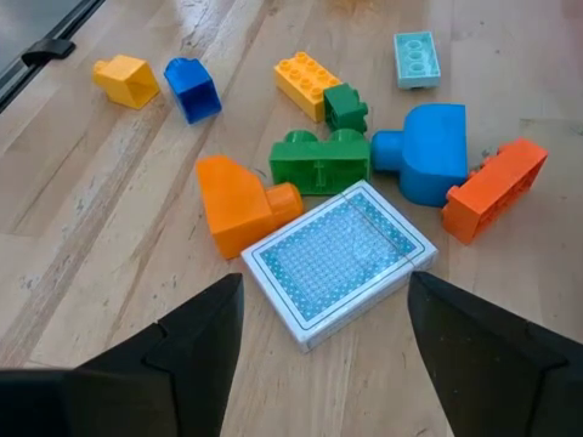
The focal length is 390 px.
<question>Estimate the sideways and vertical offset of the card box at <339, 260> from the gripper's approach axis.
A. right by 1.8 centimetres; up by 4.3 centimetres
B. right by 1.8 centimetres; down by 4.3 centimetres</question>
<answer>B</answer>
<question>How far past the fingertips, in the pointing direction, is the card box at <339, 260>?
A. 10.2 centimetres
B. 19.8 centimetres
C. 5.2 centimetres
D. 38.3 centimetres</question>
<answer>A</answer>
